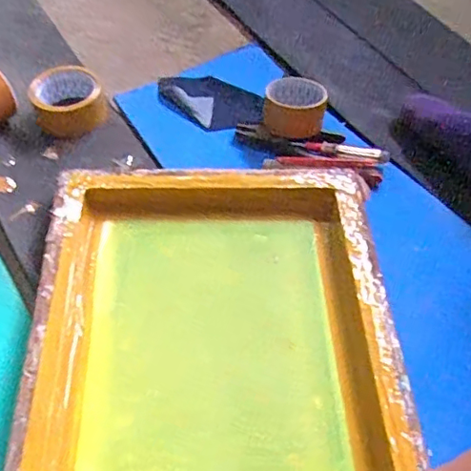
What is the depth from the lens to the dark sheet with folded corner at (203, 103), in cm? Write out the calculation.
Edges: (159, 97), (262, 98)
Real size parallel to the image plane: about 14.8 cm
Size in pixels = sqrt((262 - 159)^2 + (98 - 97)^2) = 103 px
Focal length: about 550 px
Depth = focal length * real size / size in pixels = 550 * 14.8 / 103 = 79.0 cm
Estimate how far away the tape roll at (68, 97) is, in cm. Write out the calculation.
Edges: (29, 100), (107, 101)
Real size parallel to the image plane: about 10.6 cm
Size in pixels = sqrt((107 - 29)^2 + (101 - 100)^2) = 78 px
Depth = focal length * real size / size in pixels = 550 * 10.6 / 78 = 74.7 cm
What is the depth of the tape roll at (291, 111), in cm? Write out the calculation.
Edges: (262, 106), (326, 106)
Real size parallel to the image plane: about 8.9 cm
Size in pixels = 326 - 262 = 64 px
Depth = focal length * real size / size in pixels = 550 * 8.9 / 64 = 76.5 cm
